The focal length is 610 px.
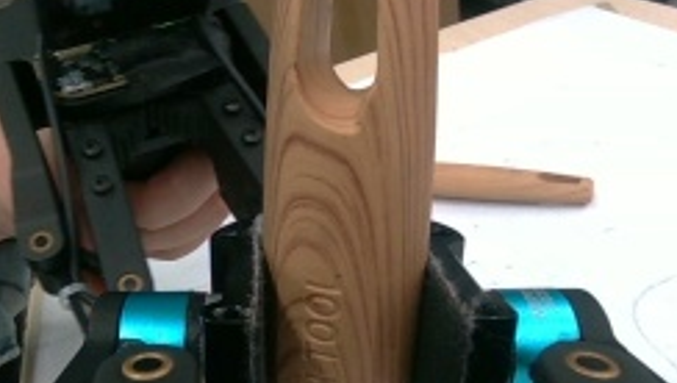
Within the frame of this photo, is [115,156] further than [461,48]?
No

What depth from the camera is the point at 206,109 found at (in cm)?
15.5

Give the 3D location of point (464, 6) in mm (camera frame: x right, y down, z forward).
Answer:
(461, -684, 2394)

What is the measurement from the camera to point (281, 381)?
91 millimetres

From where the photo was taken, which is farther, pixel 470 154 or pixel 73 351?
pixel 470 154

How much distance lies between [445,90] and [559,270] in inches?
8.98

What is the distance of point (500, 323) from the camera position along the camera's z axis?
76 millimetres

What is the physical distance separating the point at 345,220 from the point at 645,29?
52.3cm

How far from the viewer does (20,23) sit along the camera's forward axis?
0.15 metres

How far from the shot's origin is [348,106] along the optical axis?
83mm

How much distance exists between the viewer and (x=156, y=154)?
7.53 inches

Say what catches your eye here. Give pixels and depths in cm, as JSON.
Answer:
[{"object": "flat wooden handle", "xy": [348, 192], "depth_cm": 8.2}]

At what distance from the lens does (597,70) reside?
1.574 feet

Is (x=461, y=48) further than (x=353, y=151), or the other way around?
(x=461, y=48)

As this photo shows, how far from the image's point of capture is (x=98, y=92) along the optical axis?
14.6 cm

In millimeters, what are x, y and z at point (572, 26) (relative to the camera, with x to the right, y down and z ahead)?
(199, -140, 559)

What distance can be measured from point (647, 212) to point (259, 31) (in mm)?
248

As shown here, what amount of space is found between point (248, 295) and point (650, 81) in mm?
444
